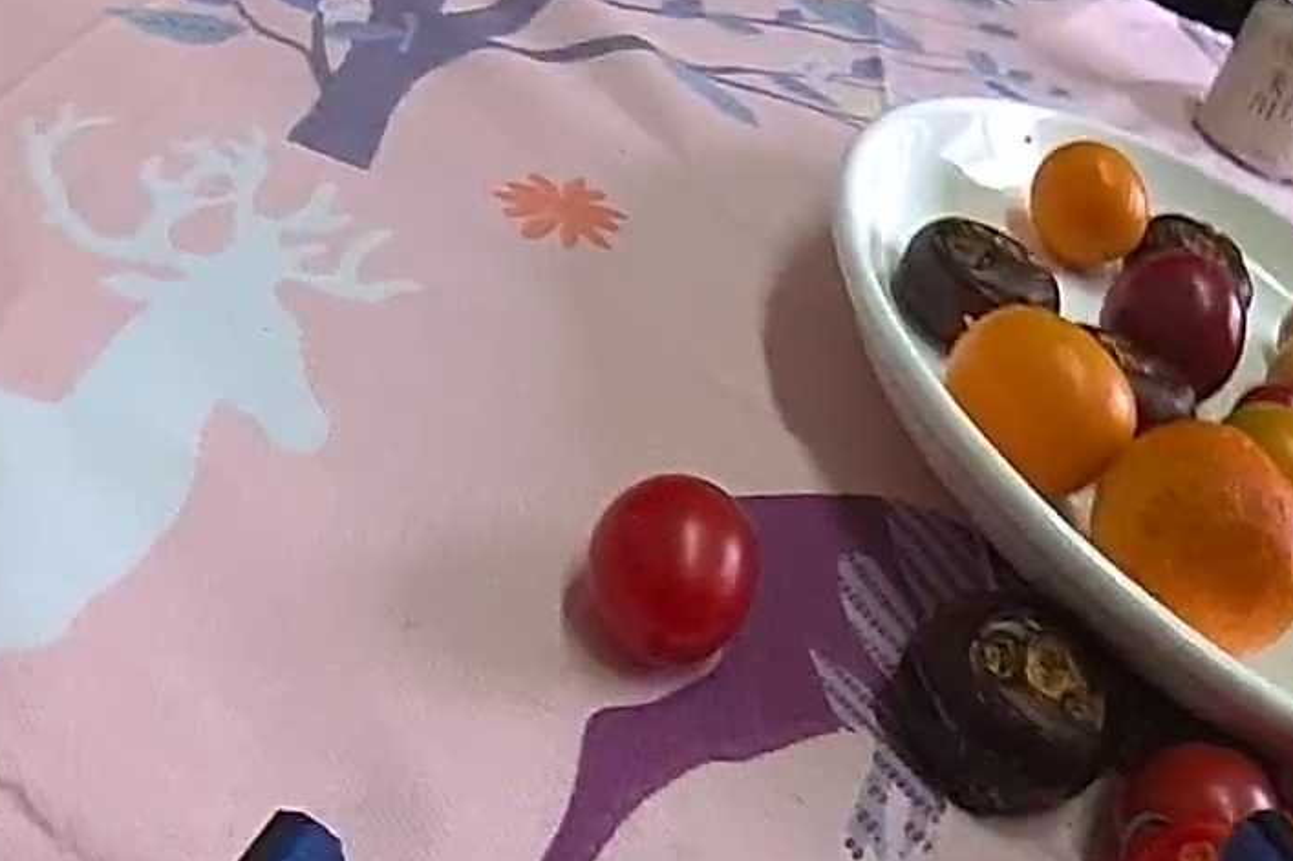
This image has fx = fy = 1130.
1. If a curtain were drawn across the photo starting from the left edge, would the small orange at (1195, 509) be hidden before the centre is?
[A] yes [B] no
[B]
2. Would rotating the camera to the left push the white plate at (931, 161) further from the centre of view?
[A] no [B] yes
[B]
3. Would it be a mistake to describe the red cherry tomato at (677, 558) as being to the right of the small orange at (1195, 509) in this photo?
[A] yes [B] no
[A]
